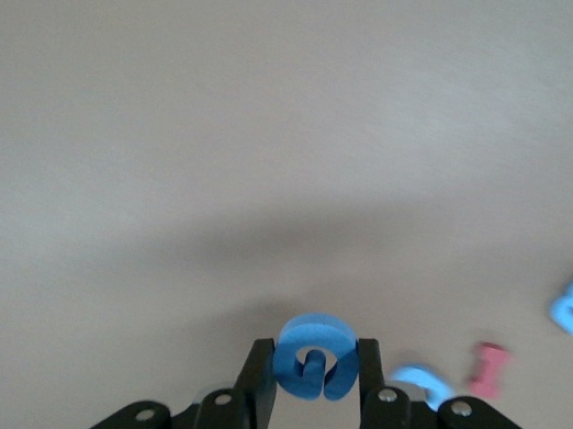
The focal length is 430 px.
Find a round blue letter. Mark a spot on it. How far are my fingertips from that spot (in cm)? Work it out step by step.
Where the fingertips would meet: at (315, 360), depth ≈ 16.4 cm
Round blue letter: at (314, 358), depth ≈ 15.5 cm
Ahead = object depth - fingertip depth = 15.5 - 16.4 = -0.9 cm
Right of the fingertips ≈ 0.0 cm
Down from the fingertips ≈ -0.4 cm
Distance = √(ahead² + right² + down²) = √((-0.9)² + 0.0² + (-0.4)²) = 1.0 cm
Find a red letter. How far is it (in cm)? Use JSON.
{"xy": [490, 369], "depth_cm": 26.0}
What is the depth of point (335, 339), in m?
0.148
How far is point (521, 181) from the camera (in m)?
0.249
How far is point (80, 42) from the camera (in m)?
0.256
